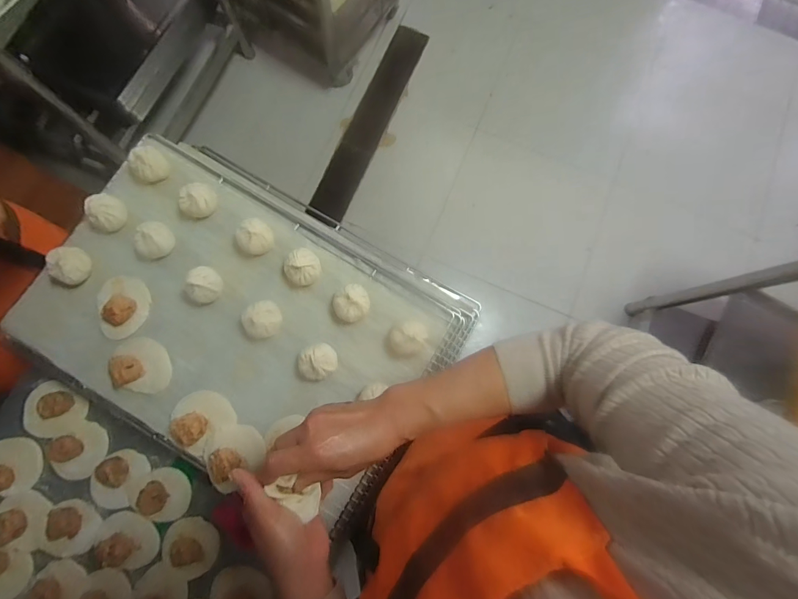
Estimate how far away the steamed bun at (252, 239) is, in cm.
60.1
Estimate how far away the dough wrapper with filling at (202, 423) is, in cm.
58.0
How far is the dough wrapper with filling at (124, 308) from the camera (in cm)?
59.8
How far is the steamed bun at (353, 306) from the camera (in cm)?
59.2
